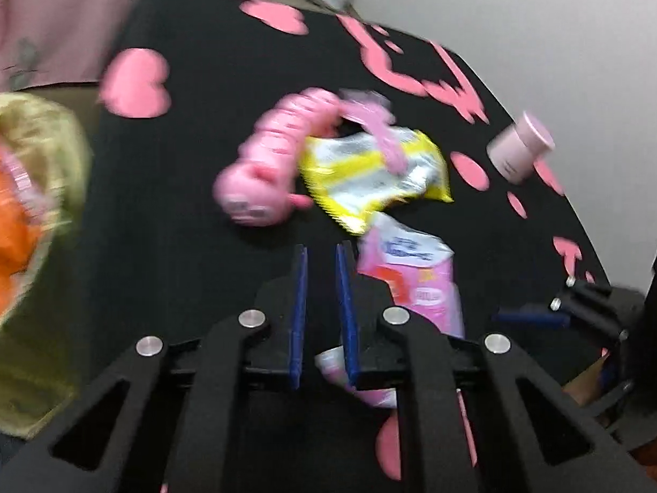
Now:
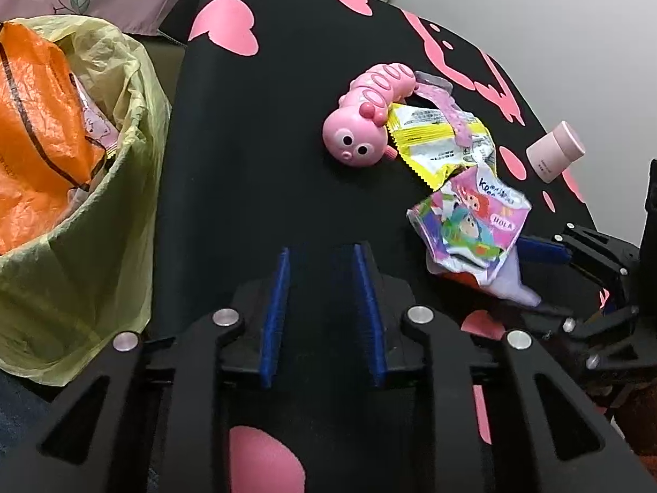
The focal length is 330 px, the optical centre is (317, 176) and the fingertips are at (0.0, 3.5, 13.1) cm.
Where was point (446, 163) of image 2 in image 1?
[372, 199]
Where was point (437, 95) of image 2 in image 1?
[369, 116]
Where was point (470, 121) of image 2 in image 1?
[407, 140]
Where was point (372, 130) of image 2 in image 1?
[263, 190]
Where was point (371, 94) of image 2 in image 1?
[272, 138]
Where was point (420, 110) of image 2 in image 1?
[339, 142]
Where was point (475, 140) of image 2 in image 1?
[411, 163]
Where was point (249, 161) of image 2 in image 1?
[150, 238]
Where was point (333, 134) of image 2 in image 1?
[225, 199]
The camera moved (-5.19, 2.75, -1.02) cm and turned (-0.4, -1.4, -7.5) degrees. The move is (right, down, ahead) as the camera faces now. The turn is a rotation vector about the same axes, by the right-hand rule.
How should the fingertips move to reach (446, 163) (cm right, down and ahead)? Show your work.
Match in image 1: (372, 199)
Lens distortion: too large to triangulate
Estimated depth ≈ 22.9 cm
Right of the camera ≈ 9.4 cm
Down from the camera ≈ -0.9 cm
From the fingertips = (right, down, depth) - fingertips = (9.4, -0.9, 22.9) - (0.0, 3.5, 13.1) = (9.4, -4.4, 9.8) cm
Between the fingers? no
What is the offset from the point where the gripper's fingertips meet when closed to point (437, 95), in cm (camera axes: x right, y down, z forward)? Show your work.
Match in image 1: (369, 116)
Lens distortion: too large to triangulate
Estimated depth ≈ 27.9 cm
Right of the camera ≈ 10.8 cm
Down from the camera ≈ -7.4 cm
From the fingertips = (right, down, depth) - fingertips = (10.8, -7.4, 27.9) - (0.0, 3.5, 13.1) = (10.8, -10.9, 14.8) cm
Between the fingers? no
